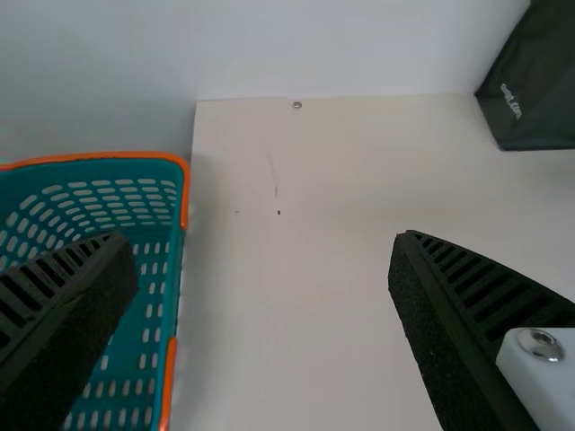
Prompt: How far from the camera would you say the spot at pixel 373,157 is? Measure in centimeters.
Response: 54.5cm

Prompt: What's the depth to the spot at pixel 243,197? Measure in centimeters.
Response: 50.5cm

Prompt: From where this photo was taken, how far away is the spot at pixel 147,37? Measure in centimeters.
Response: 50.0cm

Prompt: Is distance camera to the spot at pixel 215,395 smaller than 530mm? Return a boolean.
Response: true

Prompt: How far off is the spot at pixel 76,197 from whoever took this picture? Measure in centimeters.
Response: 53.5cm

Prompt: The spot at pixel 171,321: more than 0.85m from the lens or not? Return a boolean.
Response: false

